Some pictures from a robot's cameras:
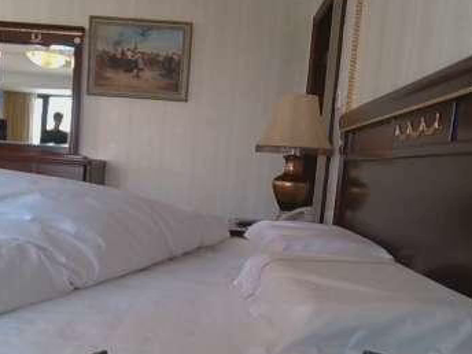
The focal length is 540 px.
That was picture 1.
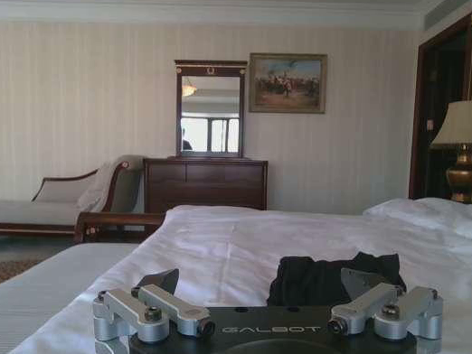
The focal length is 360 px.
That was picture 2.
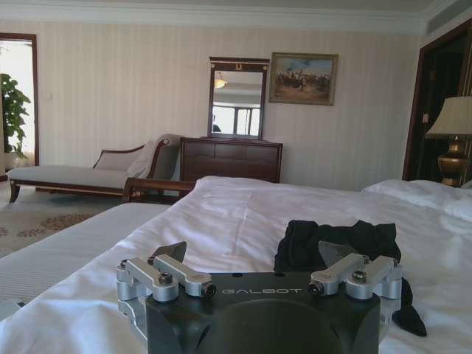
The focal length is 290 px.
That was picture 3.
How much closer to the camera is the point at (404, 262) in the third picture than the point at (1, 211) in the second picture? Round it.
244 cm
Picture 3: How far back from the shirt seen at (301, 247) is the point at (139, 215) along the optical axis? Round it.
~91 cm
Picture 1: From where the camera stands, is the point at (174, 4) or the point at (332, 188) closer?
the point at (332, 188)
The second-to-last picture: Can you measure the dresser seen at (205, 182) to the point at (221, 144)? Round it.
~59 cm
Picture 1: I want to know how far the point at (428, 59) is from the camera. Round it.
~171 cm
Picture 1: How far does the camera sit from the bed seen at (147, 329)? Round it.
~98 cm
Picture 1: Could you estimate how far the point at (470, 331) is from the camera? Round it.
~84 cm
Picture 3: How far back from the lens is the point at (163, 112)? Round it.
~371 cm
